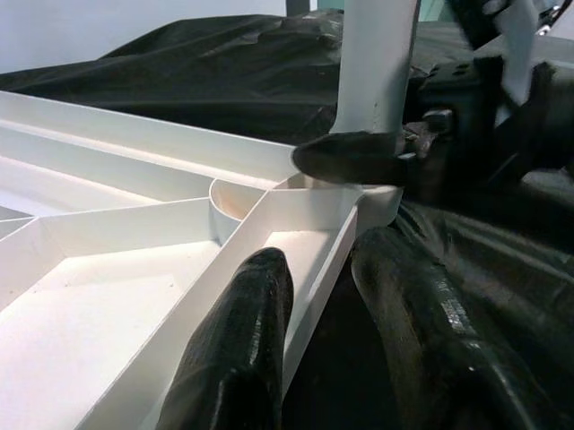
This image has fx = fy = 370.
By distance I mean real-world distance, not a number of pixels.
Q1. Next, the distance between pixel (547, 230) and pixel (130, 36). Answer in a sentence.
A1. Measured in 3D, the distance from pixel (547, 230) to pixel (130, 36) is 23.0 inches.

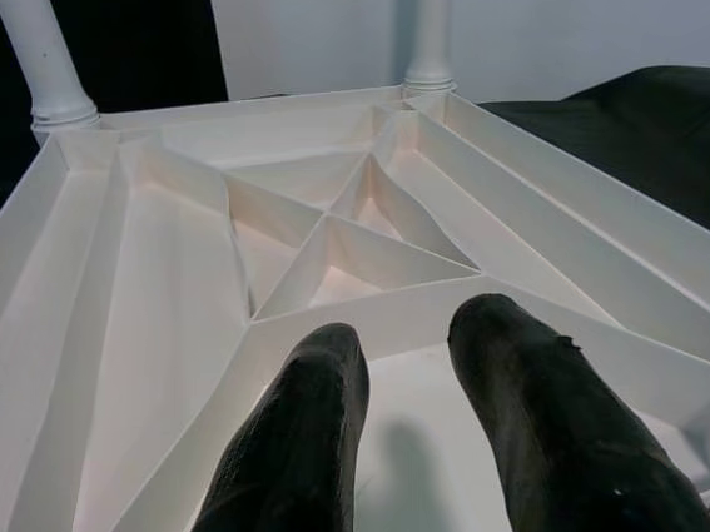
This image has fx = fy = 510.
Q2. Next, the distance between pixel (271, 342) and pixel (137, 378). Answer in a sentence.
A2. Measured in 3D, the distance from pixel (271, 342) to pixel (137, 378) is 2.1 inches.

